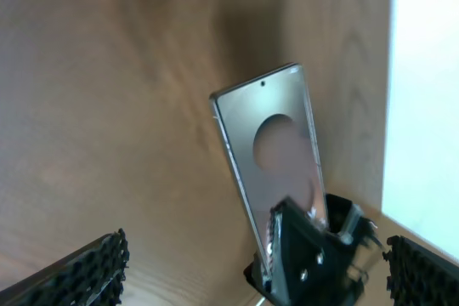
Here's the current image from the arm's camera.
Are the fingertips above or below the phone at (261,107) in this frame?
In the frame, the fingertips are below the phone at (261,107).
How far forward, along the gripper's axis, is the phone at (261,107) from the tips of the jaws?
Around 0.111m to go.
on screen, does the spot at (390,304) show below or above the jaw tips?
In the image, the spot at (390,304) is below the jaw tips.
